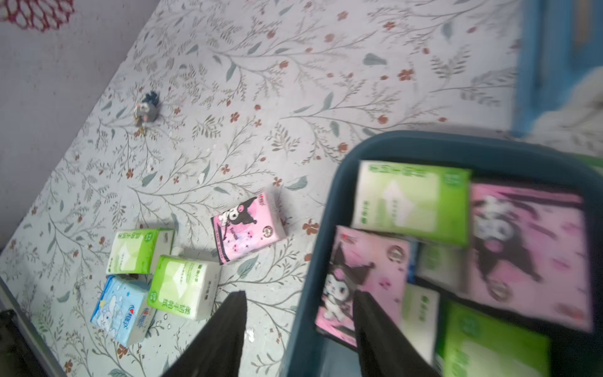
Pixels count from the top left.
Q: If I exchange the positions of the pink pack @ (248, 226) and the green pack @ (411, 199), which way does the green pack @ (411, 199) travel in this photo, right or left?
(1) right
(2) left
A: (2) left
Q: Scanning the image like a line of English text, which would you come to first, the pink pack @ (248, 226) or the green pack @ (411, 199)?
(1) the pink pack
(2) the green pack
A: (1) the pink pack
